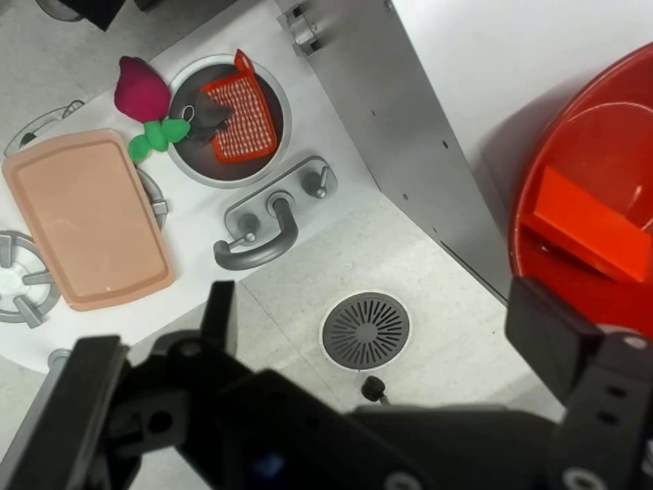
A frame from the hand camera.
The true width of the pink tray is 149 millimeters.
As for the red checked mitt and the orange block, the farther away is the red checked mitt.
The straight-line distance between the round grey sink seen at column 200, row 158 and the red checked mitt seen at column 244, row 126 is 71 millimeters.
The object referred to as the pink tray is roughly 225 millimeters long.
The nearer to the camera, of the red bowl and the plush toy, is the red bowl.
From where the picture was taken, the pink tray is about 626 millimeters away.
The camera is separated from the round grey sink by 653 millimeters.
